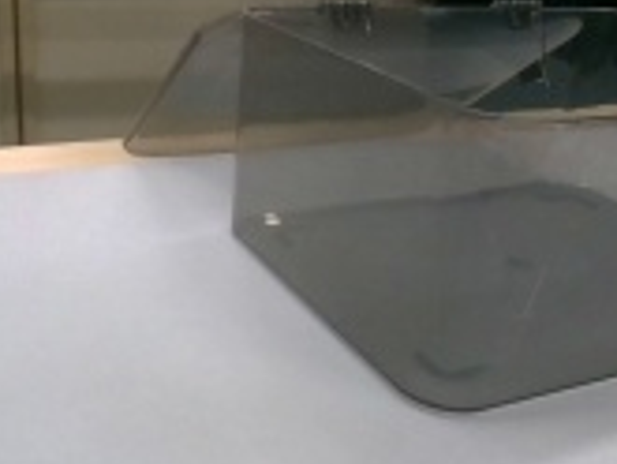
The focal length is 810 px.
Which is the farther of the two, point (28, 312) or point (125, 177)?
point (125, 177)

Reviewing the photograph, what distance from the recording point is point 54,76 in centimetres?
152.7

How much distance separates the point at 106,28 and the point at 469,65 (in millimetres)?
1250

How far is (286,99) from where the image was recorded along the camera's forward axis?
0.314 metres

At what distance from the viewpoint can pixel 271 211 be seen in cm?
33.8

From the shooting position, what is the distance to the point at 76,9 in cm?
149.8

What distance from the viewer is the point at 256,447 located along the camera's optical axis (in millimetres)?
240

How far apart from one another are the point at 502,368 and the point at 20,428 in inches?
6.03

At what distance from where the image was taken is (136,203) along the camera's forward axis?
0.392m

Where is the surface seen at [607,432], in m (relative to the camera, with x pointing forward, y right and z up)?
(0.272, 0.097, -0.066)

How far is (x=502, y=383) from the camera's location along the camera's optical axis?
0.890 ft

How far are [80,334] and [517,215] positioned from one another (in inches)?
6.01

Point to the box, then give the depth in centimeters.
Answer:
(559, 233), 25.1 centimeters

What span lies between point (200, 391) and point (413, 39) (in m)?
0.218

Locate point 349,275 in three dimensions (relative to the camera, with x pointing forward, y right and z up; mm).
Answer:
(293, 14, -16)

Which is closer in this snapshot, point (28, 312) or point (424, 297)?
point (424, 297)

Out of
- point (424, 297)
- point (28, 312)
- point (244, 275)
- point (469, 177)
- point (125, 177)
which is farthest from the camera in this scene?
point (125, 177)

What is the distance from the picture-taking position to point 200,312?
1.008 feet
